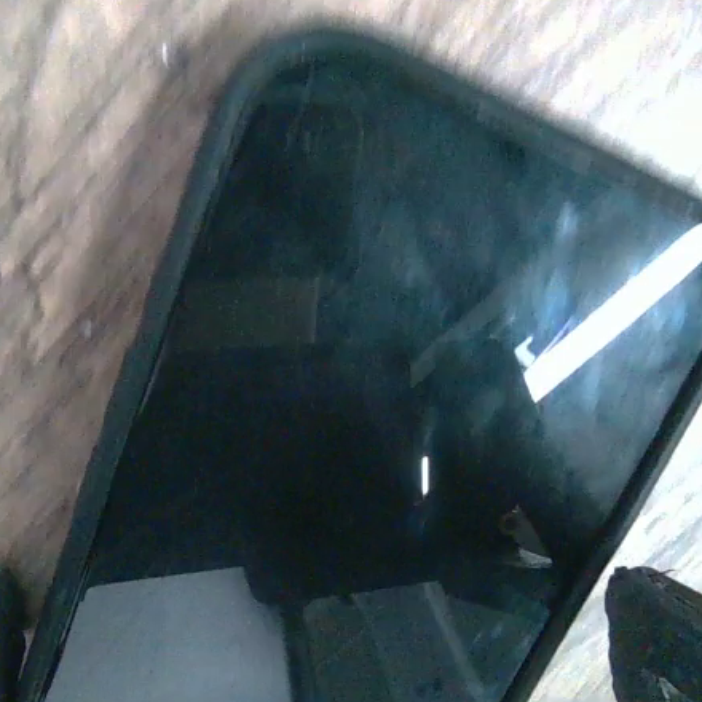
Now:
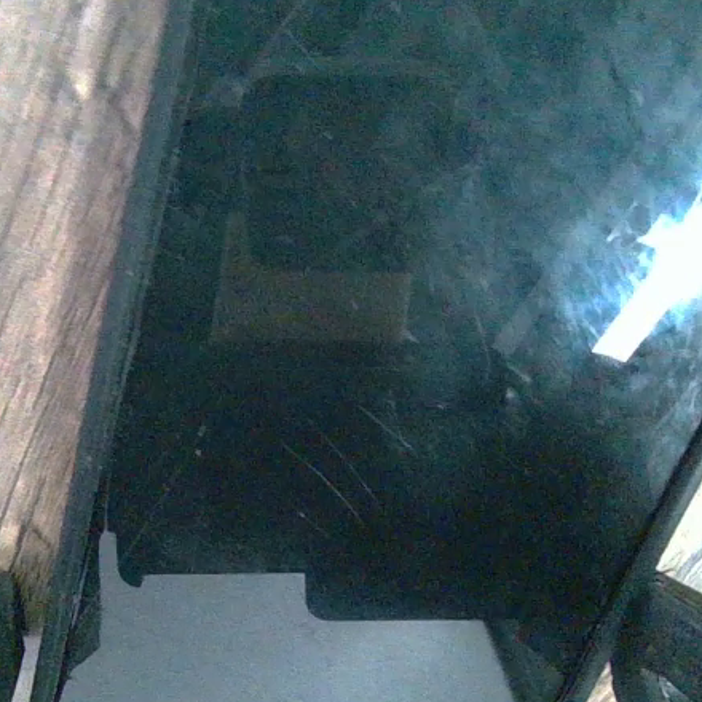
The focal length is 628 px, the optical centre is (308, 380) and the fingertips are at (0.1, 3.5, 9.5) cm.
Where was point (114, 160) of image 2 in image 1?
[16, 329]
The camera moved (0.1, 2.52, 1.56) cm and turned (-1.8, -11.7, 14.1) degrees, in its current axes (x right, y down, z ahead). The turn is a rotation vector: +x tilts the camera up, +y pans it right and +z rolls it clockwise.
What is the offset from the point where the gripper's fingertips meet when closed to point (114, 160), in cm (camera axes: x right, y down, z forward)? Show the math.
Match in image 1: (16, 329)
Lens distortion: small
Without the rotation = (16, 329) rotated by (1.8, 11.7, -14.1) degrees = (153, 366)
Shift in y = 366 - 160 = 206 px
Pixels from centre = 366 - 380 = -14 px
Depth = (focal length * move down - pixels from centre * move ahead) / shift = (628 * 2.52 - (-14) * 1.56) / 206 = (1582.56 - (-21.84)) / 206 = 1604.4 / 206 = 7.8 cm
Right of the camera = (x - centre x) * depth / focal length = (114 - 308) * 7.8 / 628 = -2.4 cm
Down from the camera = (y - centre y) * depth / focal length = (160 - 380) * 7.8 / 628 = -2.7 cm
Offset = (right, down, depth) - fingertips = (-2.4, -2.7, 7.8) - (0.1, 3.5, 9.5) = (-2.5, -6.2, -1.7) cm
Between the fingers? no
